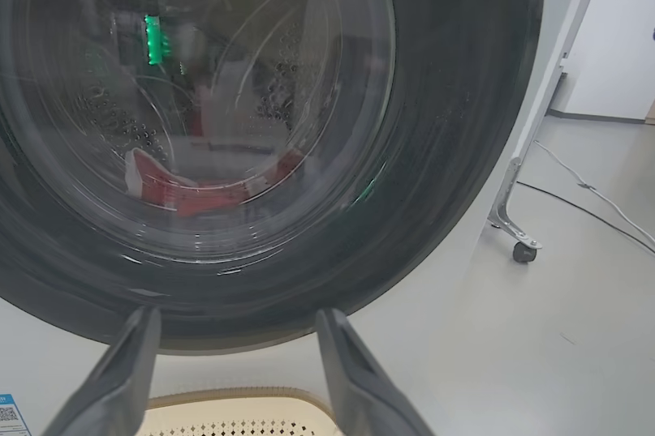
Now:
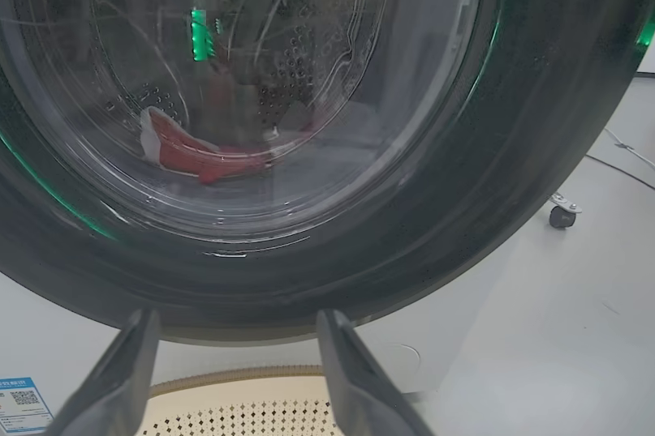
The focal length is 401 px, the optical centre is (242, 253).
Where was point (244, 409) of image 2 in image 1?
[215, 428]
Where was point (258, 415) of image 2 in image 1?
[228, 434]
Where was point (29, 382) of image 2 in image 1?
[9, 399]
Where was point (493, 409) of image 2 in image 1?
[452, 433]
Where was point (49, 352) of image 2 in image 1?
[32, 369]
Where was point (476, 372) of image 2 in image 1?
[439, 397]
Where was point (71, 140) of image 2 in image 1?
[64, 176]
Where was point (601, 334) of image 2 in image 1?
[557, 363]
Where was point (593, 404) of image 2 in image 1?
[547, 430]
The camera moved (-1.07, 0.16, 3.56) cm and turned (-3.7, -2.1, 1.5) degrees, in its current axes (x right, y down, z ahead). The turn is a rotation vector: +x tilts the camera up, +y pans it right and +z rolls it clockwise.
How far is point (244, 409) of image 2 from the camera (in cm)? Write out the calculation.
In image 1: (215, 428)
Lens distortion: small
Corrected for the turn = (215, 428) rotated by (3.7, 2.1, -1.5) degrees = (234, 398)
Disparity in y = 398 - 409 = -11 px
Pixels from centre = 398 - 253 = 145 px
Depth = (focal length * move down - pixels from centre * move ahead) / disparity = (401 * 0.16 - 145 * 3.56) / (-11) = (64.16 - 516.2) / (-11) = -452.04 / (-11) = 41.1 cm
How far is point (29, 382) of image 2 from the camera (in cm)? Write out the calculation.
In image 1: (9, 399)
Lens distortion: small
Corrected for the turn = (9, 399) rotated by (3.7, 2.1, -1.5) degrees = (36, 373)
Disparity in y = 373 - 382 = -9 px, too small to triangulate
Depth by eye ≈ 41.1 cm
